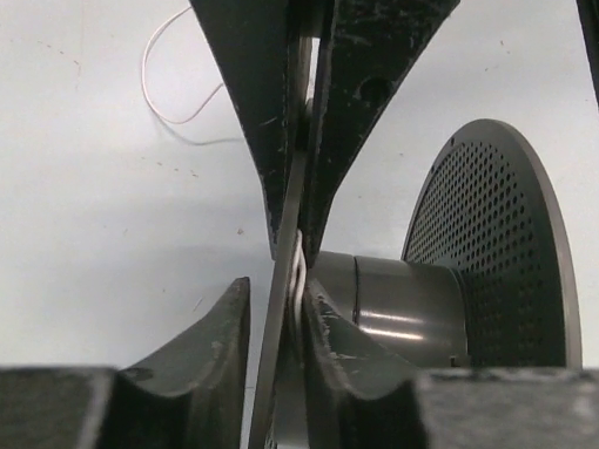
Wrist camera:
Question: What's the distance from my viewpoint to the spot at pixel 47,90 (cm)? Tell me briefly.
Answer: Seen from the camera, the spot at pixel 47,90 lies at a depth of 38.2 cm.

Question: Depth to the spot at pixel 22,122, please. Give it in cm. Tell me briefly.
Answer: From the lens, the spot at pixel 22,122 is about 37.6 cm away.

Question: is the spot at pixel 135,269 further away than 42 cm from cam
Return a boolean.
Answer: False

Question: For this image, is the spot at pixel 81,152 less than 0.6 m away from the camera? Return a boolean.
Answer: True

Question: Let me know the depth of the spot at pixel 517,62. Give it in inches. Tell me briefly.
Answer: The spot at pixel 517,62 has a depth from the camera of 13.3 in.

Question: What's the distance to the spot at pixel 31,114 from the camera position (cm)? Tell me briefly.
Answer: Relative to the camera, the spot at pixel 31,114 sits at a depth of 37.8 cm.

